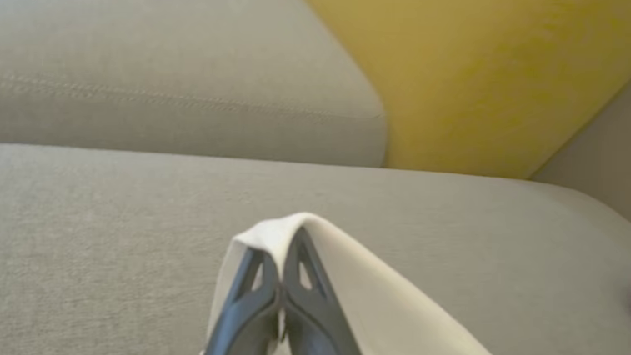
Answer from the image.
What depth would a depth sensor at the camera report for the surface at (x=250, y=71), in millimeters? -> 493 mm
For this image, determine the depth of the yellow cushion seen at (x=453, y=17). Give it in millimeters. -> 585 mm
I'm trying to figure out how much farther back the surface at (x=300, y=11) is than the surface at (x=486, y=39). Any idea, in millimeters? -> 184 mm
the surface at (x=191, y=50) further from lens than the surface at (x=433, y=224)
Yes or no? -> yes
Tell me whether the surface at (x=75, y=164) is closer to the camera than the surface at (x=471, y=253). Yes or no? -> yes
